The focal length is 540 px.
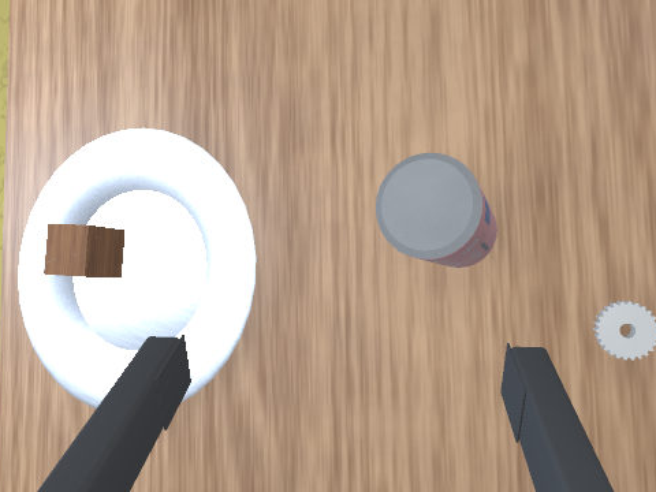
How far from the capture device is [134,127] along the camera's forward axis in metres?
0.495

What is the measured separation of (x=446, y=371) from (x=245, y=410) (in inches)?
6.48

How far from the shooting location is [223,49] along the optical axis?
0.468m

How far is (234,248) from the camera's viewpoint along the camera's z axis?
0.437 meters

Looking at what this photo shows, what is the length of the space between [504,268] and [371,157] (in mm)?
129

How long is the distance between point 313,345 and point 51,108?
0.344 meters

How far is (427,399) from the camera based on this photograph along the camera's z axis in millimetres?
388

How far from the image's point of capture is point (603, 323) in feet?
1.104

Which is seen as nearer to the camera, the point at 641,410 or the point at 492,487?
the point at 641,410

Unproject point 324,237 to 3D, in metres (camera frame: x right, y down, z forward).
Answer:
(-0.002, -0.007, 0.424)

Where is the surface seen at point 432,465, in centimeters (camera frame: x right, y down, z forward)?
(7.4, 15.6, 38.3)

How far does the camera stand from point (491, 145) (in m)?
0.384

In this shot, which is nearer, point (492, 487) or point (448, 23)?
point (492, 487)

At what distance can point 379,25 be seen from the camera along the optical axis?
1.379ft

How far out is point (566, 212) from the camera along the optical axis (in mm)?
363

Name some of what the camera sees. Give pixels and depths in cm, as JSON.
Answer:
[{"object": "gear", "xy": [634, 339], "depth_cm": 33.0}, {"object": "plate", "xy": [163, 261], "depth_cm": 47.0}, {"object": "can", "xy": [436, 211], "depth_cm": 26.1}, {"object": "block", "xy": [84, 250], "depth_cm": 44.6}]

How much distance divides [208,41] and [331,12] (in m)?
0.113
